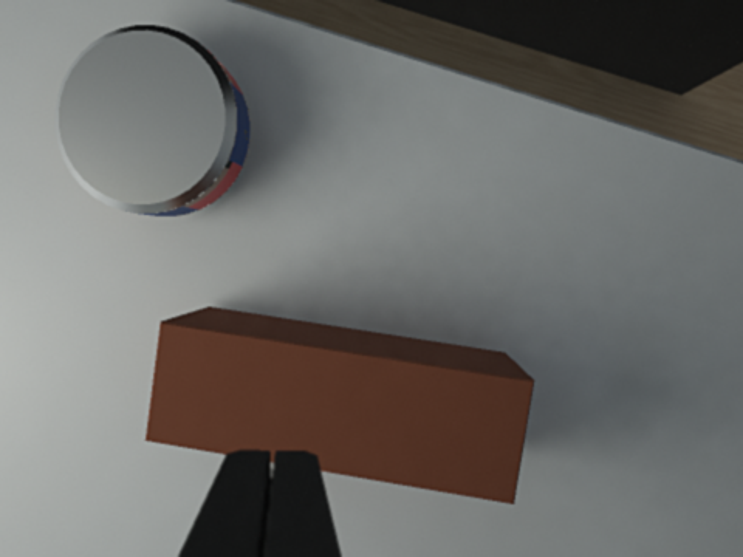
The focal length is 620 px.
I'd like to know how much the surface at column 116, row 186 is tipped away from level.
0°
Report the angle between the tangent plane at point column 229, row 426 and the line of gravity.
90°
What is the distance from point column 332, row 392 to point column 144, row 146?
13.8 cm
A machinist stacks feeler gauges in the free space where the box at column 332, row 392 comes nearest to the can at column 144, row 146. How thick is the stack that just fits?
4.7 cm
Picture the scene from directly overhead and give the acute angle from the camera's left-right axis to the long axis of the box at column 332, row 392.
8°
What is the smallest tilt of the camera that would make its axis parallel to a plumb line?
4°
